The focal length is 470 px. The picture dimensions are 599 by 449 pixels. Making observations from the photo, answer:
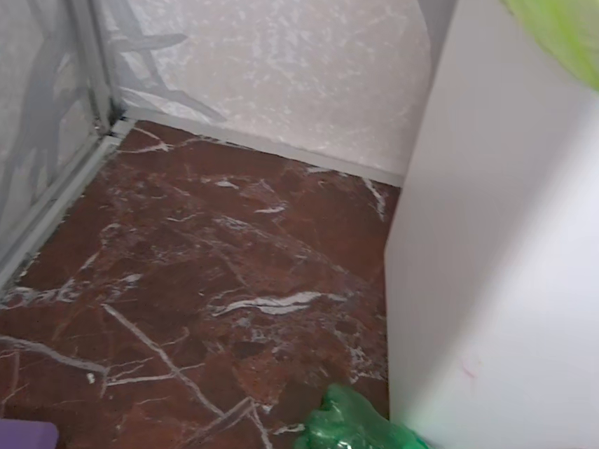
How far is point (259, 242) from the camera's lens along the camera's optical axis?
0.482 meters

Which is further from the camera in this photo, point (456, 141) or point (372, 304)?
point (372, 304)

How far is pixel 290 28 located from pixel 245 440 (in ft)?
1.236

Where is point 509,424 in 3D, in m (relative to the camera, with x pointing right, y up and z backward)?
(0.144, -0.127, -0.306)

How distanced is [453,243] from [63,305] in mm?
331

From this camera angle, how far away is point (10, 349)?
391mm

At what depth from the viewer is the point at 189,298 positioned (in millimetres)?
434

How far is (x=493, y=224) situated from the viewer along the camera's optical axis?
21.0cm

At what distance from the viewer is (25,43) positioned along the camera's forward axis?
19.16 inches

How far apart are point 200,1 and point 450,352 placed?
16.67 inches

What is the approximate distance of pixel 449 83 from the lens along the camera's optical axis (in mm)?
311

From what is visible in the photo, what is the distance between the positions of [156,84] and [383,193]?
30.2cm

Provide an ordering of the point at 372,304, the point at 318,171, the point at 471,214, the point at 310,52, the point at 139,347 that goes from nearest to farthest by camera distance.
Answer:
1. the point at 471,214
2. the point at 139,347
3. the point at 372,304
4. the point at 310,52
5. the point at 318,171

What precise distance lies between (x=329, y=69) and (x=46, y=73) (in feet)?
0.975

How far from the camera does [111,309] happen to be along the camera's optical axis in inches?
16.56

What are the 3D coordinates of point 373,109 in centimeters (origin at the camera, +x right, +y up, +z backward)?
(8.8, 12.4, -54.5)

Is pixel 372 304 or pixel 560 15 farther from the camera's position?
pixel 372 304

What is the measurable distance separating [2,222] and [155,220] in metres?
0.159

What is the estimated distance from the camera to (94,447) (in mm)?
349

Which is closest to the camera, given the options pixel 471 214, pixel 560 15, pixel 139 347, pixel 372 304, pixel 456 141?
pixel 560 15

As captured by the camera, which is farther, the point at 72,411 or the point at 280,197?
the point at 280,197

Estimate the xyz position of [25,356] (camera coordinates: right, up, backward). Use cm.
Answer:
(-21.2, -9.7, -38.8)

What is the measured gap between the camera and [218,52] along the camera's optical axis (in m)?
0.544
